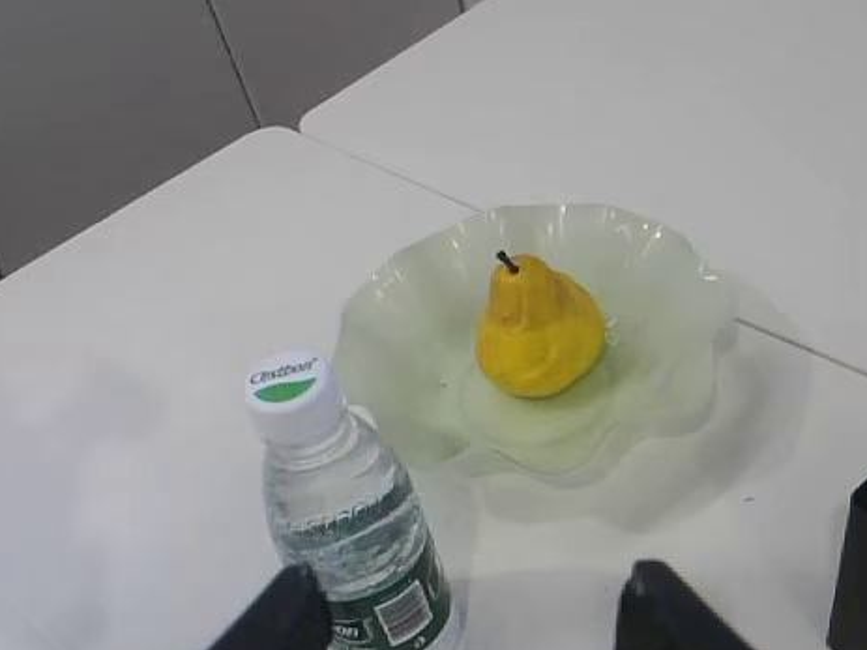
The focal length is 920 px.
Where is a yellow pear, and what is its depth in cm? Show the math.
Position in the image: (542, 325)
Opposite edges: (523, 395), (558, 273)
Size in pixels = √((558 − 523)² + (395 − 273)²) = 127 px
Physical size ≈ 7.0 cm
Distance from the camera = focal length × physical size ÷ size in pixels = 920 × 7.0 ÷ 127 = 50.7 cm
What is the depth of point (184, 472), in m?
0.550
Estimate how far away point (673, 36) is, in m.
0.824
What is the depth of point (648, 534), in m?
0.456
